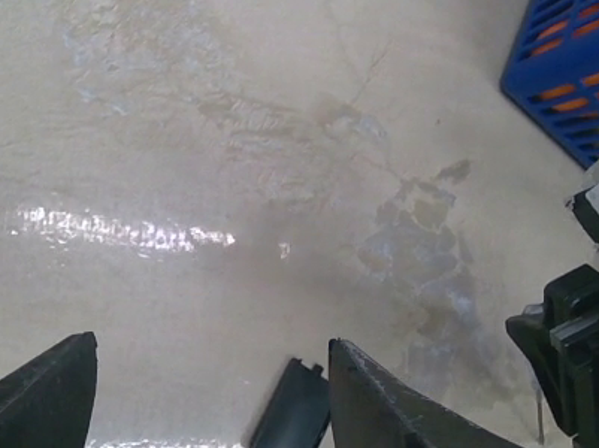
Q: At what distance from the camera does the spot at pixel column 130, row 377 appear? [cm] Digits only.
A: 27.8
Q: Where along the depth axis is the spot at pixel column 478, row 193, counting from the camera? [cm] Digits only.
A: 41.8
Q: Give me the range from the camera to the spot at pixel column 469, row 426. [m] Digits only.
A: 0.091
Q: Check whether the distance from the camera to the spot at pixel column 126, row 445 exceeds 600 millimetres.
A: No.
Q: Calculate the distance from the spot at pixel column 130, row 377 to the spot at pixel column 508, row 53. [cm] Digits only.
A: 35.3
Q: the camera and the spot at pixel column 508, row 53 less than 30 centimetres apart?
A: No.
